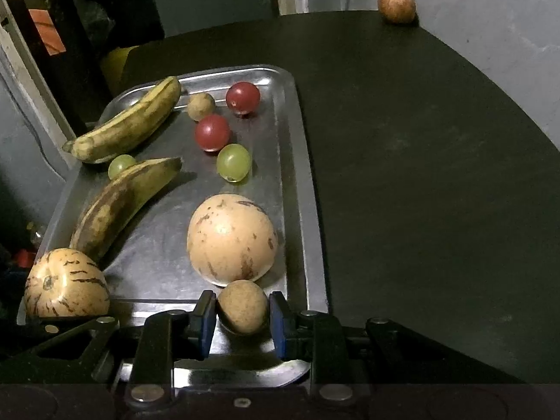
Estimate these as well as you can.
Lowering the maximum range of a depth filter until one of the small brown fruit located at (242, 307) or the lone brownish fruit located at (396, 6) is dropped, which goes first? The lone brownish fruit.
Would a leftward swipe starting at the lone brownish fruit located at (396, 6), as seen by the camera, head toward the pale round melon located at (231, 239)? Yes.
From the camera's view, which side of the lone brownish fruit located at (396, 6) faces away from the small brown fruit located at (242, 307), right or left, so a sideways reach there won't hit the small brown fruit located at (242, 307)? Right.
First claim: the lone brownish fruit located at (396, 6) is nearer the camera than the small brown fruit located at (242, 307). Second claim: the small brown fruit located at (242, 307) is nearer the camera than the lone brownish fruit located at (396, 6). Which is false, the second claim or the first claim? The first claim.
